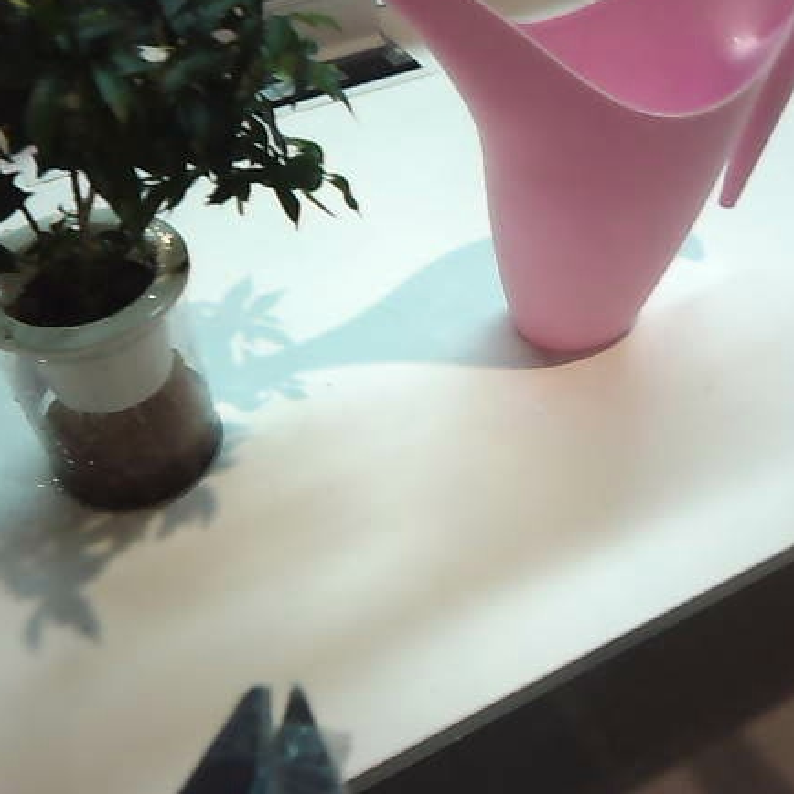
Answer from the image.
The gripper should point straight at the plant at pixel (119,66). How far must it move in each in-plane direction? Tell me briefly.
The offset is 3.4 inches left and 1.2 inches up.
Would you say the watering can is less than 11 inches from the gripper's fingertips?
No
How much further along its pointing direction must the tool tip go to reach the level of the plant at pixel (119,66)? Tell me briefly.
The plant at pixel (119,66): 11.1 inches.
